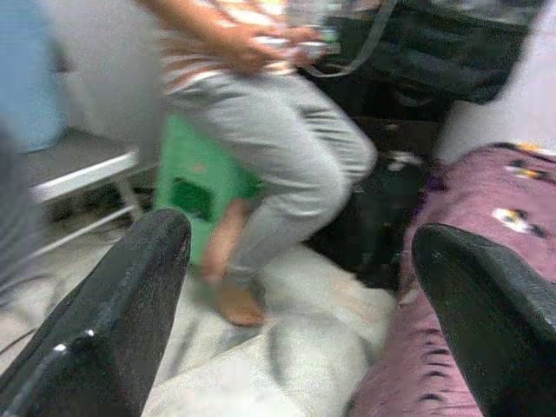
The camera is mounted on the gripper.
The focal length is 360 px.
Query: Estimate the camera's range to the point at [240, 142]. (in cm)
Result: 78.1 centimeters
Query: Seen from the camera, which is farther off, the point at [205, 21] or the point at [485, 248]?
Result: the point at [205, 21]
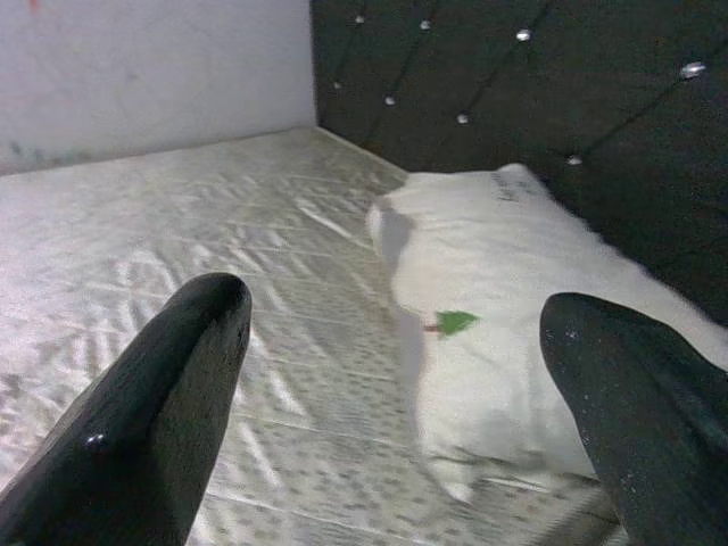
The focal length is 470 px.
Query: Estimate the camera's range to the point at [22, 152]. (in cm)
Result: 117.7 centimeters
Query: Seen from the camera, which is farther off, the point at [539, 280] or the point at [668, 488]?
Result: the point at [539, 280]
